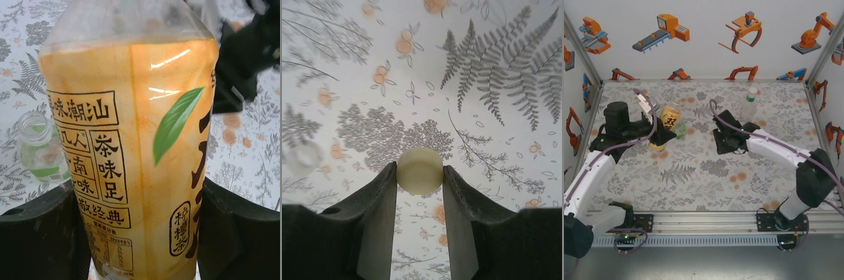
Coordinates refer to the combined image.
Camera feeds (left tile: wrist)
Q: Of the short green-tinted bottle at column 39, row 147 and the yellow bottle at column 131, row 140, which is a longer way from the camera?
A: The short green-tinted bottle.
Q: camera to the surface at column 16, row 164 distance pls
Roughly is fine.
A: 36cm.
Q: Estimate how far from the lens the surface at column 77, row 179 is. Roughly is fine.
A: 8cm from the camera.
